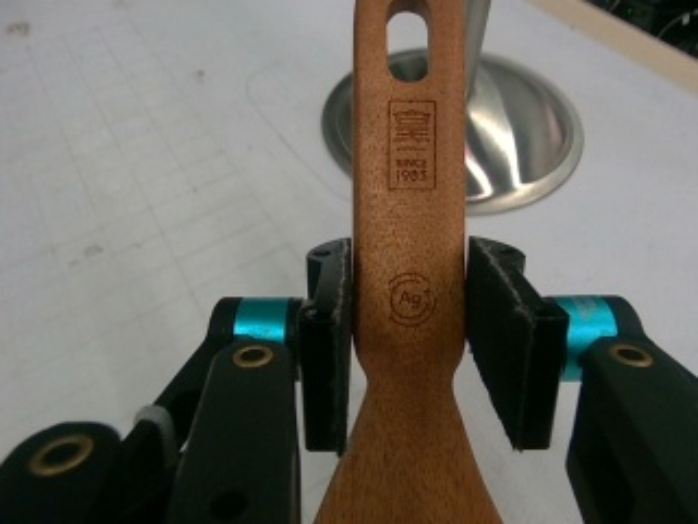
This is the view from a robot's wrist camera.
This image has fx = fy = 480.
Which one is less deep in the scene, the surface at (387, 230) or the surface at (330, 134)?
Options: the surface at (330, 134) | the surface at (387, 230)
the surface at (387, 230)
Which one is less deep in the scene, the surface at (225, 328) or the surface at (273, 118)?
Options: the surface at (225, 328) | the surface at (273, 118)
the surface at (225, 328)
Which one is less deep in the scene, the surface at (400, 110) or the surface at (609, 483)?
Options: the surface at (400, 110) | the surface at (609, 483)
the surface at (609, 483)
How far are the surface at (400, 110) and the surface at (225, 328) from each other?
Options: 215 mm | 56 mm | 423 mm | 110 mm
56 mm
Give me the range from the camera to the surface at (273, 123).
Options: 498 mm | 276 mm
276 mm
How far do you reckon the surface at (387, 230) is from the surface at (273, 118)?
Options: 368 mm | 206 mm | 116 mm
206 mm
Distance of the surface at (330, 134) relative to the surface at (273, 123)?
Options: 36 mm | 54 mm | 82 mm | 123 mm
36 mm
